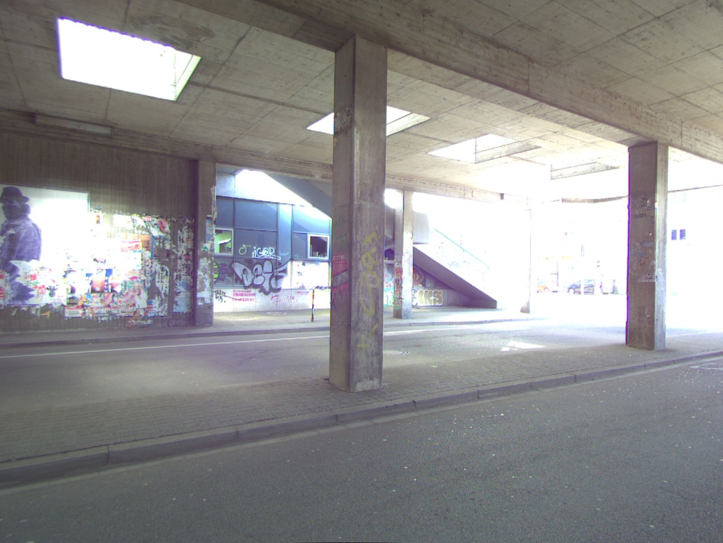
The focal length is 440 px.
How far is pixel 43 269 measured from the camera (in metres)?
10.4

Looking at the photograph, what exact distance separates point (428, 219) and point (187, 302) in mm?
12698

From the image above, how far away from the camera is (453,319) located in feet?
52.2

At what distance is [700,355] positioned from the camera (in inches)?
343

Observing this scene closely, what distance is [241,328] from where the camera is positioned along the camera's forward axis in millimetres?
11681

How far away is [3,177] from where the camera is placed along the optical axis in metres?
9.94

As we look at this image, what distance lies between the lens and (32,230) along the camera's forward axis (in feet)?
33.6

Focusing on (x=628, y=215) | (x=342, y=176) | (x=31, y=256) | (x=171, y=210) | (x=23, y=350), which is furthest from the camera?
(x=171, y=210)

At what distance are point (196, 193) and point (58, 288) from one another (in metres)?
4.01

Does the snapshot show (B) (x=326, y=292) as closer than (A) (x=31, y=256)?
Yes

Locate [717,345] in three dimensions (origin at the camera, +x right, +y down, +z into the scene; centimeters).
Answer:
(739, 149, 944)

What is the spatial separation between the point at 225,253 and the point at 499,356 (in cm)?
1154

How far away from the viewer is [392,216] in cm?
1634

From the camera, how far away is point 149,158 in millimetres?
11620

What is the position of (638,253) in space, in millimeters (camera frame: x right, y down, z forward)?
(5653, -361, 9245)

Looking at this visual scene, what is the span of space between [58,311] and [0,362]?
382cm

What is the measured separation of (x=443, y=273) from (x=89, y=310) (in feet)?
47.6

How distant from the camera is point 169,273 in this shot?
11.8 metres

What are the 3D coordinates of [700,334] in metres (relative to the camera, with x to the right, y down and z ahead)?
(8.43, 1.49, 11.28)

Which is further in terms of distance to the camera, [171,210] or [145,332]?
[171,210]

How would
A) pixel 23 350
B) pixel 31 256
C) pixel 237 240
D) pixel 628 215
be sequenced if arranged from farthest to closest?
pixel 237 240 > pixel 31 256 > pixel 628 215 > pixel 23 350

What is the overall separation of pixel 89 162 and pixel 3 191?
189 cm
